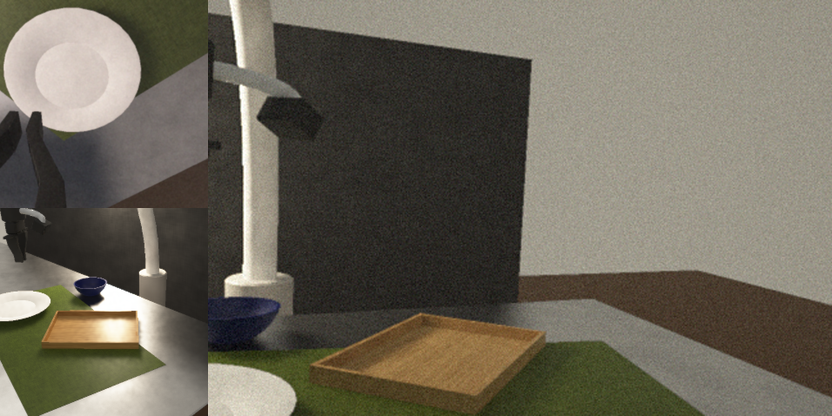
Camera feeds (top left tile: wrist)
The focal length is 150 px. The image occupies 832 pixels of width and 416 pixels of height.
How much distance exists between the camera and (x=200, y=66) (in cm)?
25.6

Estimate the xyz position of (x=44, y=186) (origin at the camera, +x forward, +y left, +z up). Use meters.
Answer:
(0.064, 0.026, -0.034)

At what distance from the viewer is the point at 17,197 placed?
1.388 ft

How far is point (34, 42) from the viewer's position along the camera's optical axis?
182 mm

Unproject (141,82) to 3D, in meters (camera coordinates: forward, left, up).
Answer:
(0.257, -0.054, 0.036)

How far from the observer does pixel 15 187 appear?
0.396 m

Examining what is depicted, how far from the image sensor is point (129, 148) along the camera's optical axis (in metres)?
0.348

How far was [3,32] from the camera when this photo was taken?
0.177 m

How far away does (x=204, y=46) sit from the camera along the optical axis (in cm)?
23.7

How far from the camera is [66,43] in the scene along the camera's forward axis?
197 mm

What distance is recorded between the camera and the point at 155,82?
261mm
